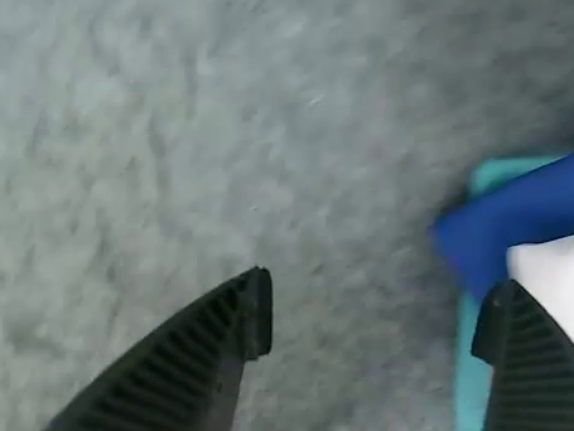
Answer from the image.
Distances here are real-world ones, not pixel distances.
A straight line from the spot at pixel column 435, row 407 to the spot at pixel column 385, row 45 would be 17 cm long.
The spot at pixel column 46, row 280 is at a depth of 25 cm.
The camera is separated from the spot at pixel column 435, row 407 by 27 cm.
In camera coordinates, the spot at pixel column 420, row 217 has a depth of 25 cm.
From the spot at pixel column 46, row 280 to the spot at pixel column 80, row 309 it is 2 cm.
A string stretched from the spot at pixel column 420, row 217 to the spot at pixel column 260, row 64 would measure 9 cm.
